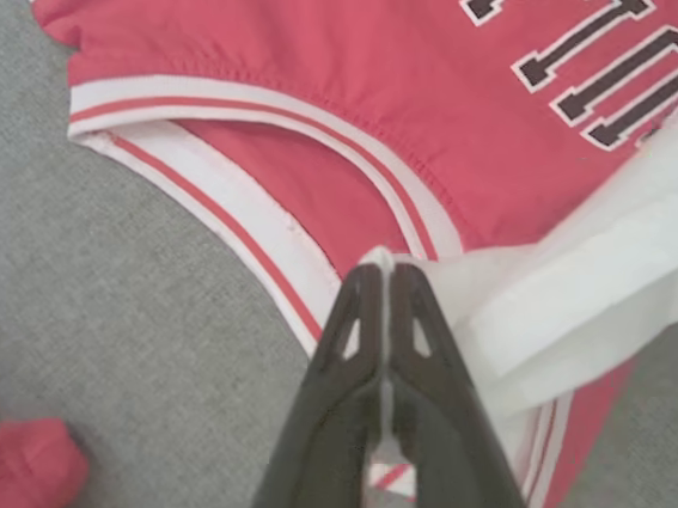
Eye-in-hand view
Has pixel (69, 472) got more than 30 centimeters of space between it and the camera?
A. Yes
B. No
B
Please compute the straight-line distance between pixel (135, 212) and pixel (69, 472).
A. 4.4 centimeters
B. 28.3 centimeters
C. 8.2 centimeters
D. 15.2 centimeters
C
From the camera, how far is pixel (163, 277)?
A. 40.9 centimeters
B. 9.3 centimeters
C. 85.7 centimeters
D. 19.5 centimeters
D
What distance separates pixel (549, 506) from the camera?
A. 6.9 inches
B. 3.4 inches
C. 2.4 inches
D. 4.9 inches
A
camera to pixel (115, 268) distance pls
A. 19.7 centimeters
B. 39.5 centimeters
A
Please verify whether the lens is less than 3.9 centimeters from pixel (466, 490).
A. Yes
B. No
B
